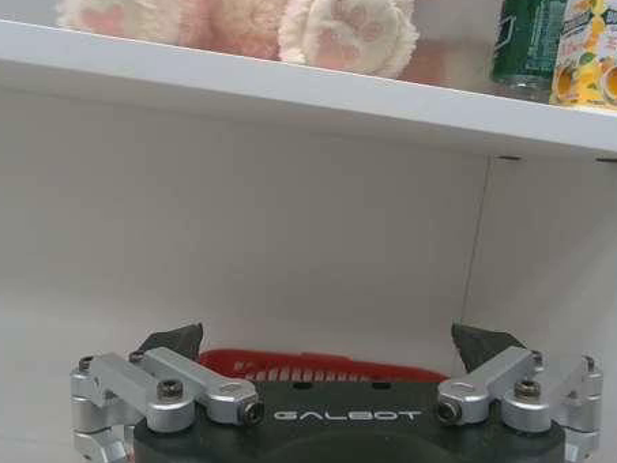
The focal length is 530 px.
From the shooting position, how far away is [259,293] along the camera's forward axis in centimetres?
51.0

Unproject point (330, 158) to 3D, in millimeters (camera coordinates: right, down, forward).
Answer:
(20, -67, 494)

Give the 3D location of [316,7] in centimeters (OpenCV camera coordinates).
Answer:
(0.4, -11.3, 26.5)

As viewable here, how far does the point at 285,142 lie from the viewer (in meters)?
0.487

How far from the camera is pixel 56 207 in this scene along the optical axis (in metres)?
0.479

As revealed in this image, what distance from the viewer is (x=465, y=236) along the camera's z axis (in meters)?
0.520

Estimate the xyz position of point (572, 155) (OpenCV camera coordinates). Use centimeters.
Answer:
(16.3, -4.7, 32.8)

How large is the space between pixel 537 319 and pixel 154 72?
31.8cm

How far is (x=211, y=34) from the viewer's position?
336 mm

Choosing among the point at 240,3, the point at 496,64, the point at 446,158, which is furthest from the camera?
the point at 446,158

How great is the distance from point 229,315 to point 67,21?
0.304 metres

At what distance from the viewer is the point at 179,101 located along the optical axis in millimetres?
335

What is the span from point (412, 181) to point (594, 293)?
206mm

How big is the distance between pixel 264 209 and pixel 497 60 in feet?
0.772

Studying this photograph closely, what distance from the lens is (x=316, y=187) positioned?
1.631 feet

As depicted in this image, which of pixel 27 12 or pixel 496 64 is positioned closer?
pixel 496 64

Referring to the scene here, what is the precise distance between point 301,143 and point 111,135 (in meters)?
0.171

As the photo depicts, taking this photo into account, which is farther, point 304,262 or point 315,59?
point 304,262

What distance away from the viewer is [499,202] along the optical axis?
18.94 inches

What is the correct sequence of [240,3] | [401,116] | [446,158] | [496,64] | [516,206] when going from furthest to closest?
[446,158] > [516,206] > [496,64] > [240,3] > [401,116]

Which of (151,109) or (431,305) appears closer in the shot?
(151,109)

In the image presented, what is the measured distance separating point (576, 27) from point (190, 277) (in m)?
0.367

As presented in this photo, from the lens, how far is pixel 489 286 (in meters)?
0.481
